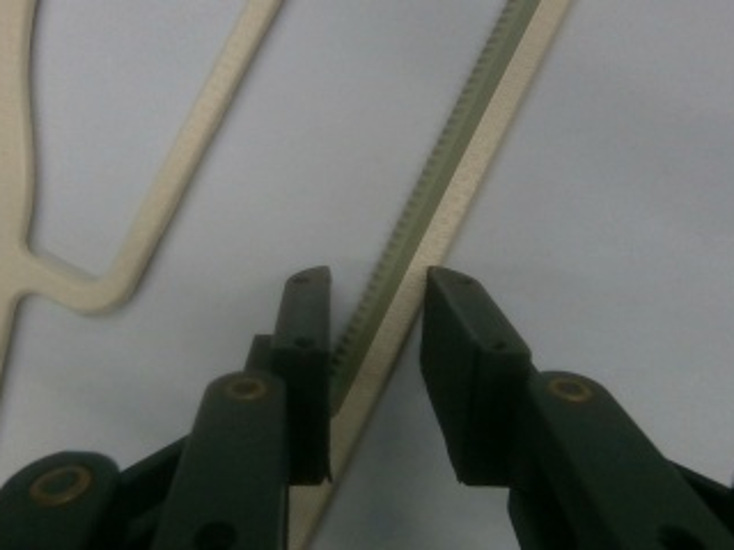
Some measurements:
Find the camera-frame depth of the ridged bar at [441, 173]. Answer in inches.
approx. 3.6 inches
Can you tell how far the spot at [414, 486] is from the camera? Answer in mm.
approx. 92 millimetres
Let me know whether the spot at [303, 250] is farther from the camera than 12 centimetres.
no
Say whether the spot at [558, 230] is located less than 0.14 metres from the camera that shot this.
yes
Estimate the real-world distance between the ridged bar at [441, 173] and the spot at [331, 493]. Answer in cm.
approx. 6.2 centimetres
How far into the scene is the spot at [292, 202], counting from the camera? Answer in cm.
approx. 9.1 centimetres
